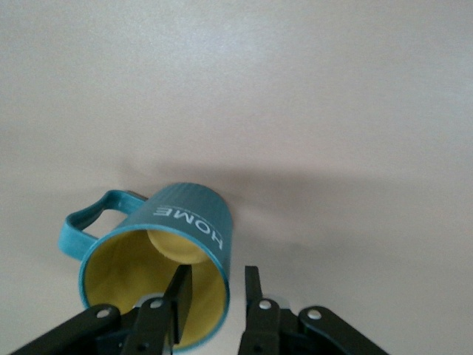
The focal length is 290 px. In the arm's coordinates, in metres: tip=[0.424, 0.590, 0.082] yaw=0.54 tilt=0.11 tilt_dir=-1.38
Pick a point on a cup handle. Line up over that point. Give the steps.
Cup handle: at (75, 243)
Spot straight below the gripper: (219, 282)
Gap right in the picture ≈ -0.084 m
Gap up in the picture ≈ 0.021 m
Picture right, in the arm's axes = (cos(yaw), sin(yaw)) = (cos(0.54), sin(0.54)) = (0.858, 0.514)
Picture up, in the arm's axes = (-sin(yaw), cos(yaw)) = (-0.514, 0.858)
Move = gap right × picture right + gap up × picture up = -0.084 × (0.858, 0.514) + 0.021 × (-0.514, 0.858) = (-0.083, -0.025) m
New position = tip + move = (0.424, 0.590) + (-0.083, -0.025) = (0.341, 0.565) m
Length of the move = √((-0.083)² + (-0.025)²) = 0.087 m
Lined up to begin with (within 0.02 m)? 0.087 ≥ 0.02, so no
